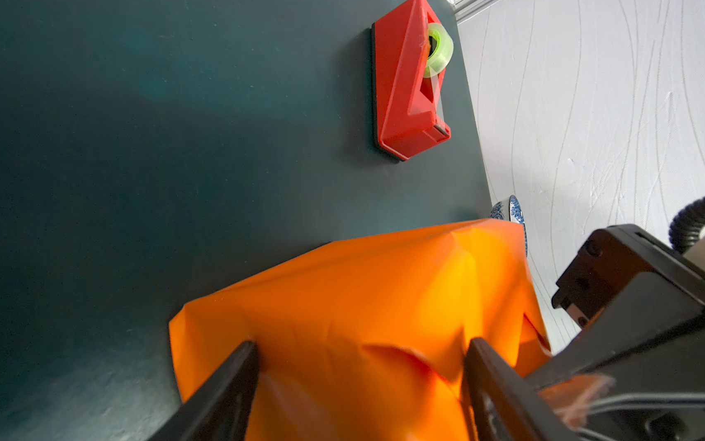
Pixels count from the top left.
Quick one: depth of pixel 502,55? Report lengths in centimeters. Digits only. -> 58.8
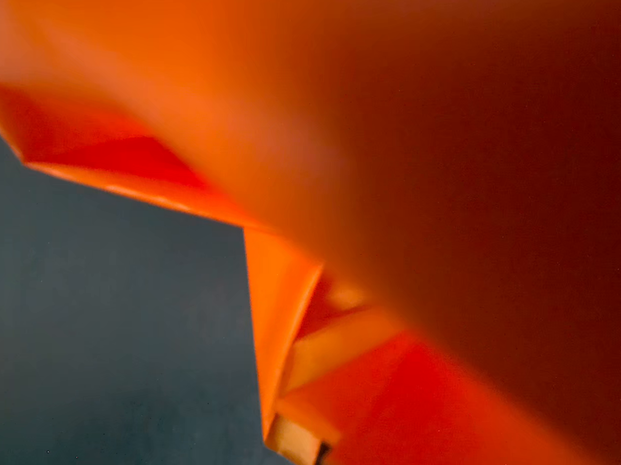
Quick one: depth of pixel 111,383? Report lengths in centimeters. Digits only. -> 18.0
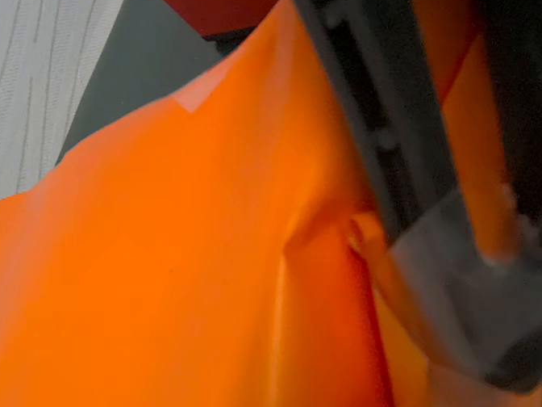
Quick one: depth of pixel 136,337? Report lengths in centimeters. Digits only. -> 10.5
